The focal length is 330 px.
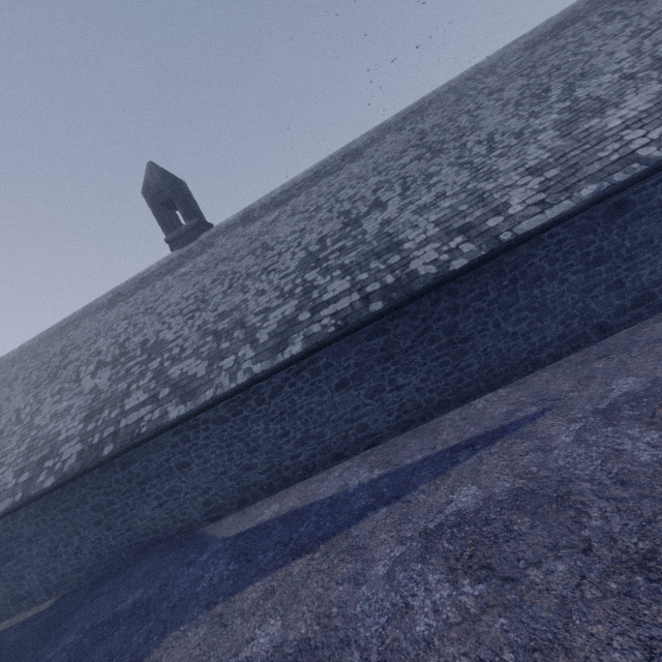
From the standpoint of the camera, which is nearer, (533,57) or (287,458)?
(287,458)

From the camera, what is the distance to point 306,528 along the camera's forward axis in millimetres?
6297

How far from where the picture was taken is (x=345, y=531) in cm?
561

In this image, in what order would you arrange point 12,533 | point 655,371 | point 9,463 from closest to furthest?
point 655,371 → point 12,533 → point 9,463

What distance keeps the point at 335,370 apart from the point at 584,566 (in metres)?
5.45

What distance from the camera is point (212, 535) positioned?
8.05 m

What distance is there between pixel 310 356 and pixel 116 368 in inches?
289

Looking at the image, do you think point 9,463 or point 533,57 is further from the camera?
point 533,57

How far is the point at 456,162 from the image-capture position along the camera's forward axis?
31.4ft

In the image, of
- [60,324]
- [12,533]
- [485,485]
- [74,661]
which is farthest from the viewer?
[60,324]

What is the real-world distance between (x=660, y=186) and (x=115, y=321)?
17126 mm

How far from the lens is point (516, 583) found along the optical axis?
3.42 m

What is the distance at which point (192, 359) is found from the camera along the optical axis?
31.2 ft

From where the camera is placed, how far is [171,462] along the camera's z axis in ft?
28.3

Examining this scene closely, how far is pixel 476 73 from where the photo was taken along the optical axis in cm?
1254

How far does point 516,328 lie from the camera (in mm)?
7449

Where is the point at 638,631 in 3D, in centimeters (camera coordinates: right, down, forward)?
(243, 237, 261)

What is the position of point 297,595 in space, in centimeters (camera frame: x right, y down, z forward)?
(-49, 384, 481)

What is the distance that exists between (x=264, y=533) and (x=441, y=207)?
28.9 ft

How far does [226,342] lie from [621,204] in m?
9.85

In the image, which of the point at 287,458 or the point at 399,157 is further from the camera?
the point at 399,157

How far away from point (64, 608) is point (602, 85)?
19514mm

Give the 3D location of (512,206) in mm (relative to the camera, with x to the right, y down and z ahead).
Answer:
(4212, -2892, 7680)
